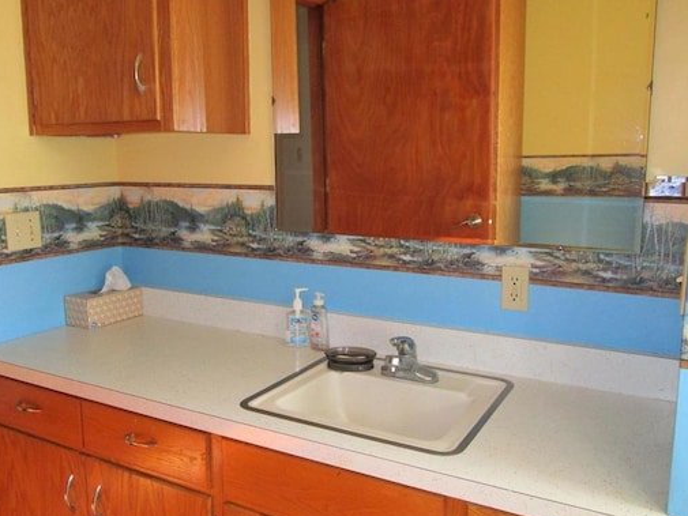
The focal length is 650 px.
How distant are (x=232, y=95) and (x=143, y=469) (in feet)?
3.60

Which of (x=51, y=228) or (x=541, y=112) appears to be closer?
(x=541, y=112)

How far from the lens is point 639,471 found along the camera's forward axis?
1212 millimetres

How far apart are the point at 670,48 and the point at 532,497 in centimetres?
102

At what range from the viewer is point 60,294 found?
7.22ft

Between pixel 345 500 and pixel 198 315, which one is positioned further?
pixel 198 315

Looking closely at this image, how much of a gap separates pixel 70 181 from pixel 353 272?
105 cm

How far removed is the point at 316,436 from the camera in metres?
1.36

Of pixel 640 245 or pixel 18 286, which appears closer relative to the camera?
pixel 640 245

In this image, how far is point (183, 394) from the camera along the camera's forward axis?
1592 millimetres

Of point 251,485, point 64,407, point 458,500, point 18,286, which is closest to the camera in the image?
point 458,500

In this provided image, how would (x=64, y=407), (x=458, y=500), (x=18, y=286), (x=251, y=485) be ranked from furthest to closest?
(x=18, y=286) → (x=64, y=407) → (x=251, y=485) → (x=458, y=500)

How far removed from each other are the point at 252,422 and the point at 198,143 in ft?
3.59

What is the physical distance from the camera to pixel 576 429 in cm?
139

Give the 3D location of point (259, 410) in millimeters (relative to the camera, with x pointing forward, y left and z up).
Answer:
(1489, 193, -348)

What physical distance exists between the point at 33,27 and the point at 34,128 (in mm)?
308

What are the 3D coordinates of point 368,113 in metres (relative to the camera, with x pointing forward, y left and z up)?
(1.88, -0.07, 0.42)

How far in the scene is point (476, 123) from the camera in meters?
1.70

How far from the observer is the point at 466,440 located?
1.34 m

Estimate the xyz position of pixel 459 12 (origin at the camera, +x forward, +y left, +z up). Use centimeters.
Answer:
(169, -30, 64)

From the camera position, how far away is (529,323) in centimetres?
169

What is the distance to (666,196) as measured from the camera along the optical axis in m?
1.49

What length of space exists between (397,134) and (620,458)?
100cm
